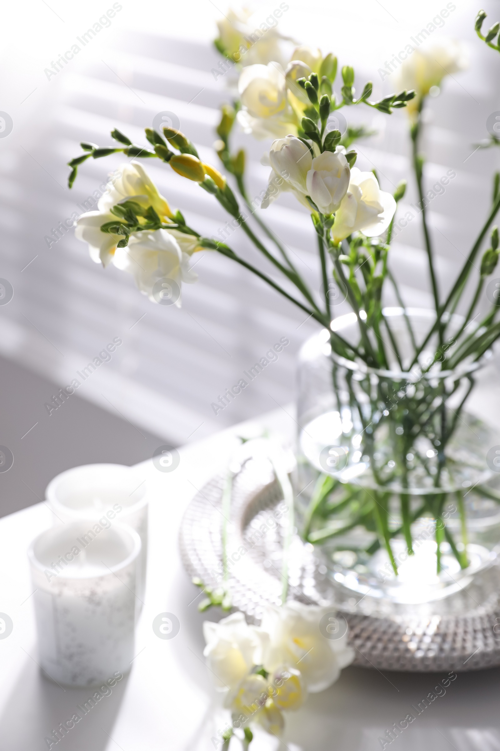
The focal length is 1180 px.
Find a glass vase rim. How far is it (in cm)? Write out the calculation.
Pixel: (384, 372)
Edges: (308, 339), (487, 357)
Span in the image = sqrt((487 - 308)**2 + (357 - 339)**2) = 180 px
Real span ~ 11.7 cm
Depth = focal length * real span / span in the image = 1180 * 11.7 / 180 = 76.7 cm
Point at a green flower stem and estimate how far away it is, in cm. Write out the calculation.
Pixel: (424, 219)
Edges: (422, 98), (440, 341)
Span in the image = sqrt((440 - 422)**2 + (341 - 98)**2) = 244 px
Real span ~ 15.7 cm
Depth = focal length * real span / span in the image = 1180 * 15.7 / 244 = 75.9 cm
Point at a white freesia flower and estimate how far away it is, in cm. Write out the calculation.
Pixel: (112, 197)
Edges: (88, 249), (148, 176)
Span in the image = sqrt((148 - 88)**2 + (249 - 176)**2) = 94 px
Real span ~ 5.2 cm
Depth = focal length * real span / span in the image = 1180 * 5.2 / 94 = 65.3 cm
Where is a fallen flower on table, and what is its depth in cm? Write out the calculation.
Pixel: (272, 664)
Edges: (222, 691), (346, 634)
Span in the image = sqrt((346 - 222)**2 + (691 - 634)**2) = 136 px
Real span ~ 8.0 cm
Depth = focal length * real span / span in the image = 1180 * 8.0 / 136 = 69.4 cm
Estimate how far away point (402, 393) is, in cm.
76.7
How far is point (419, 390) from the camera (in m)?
0.769
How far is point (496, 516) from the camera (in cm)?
81.8
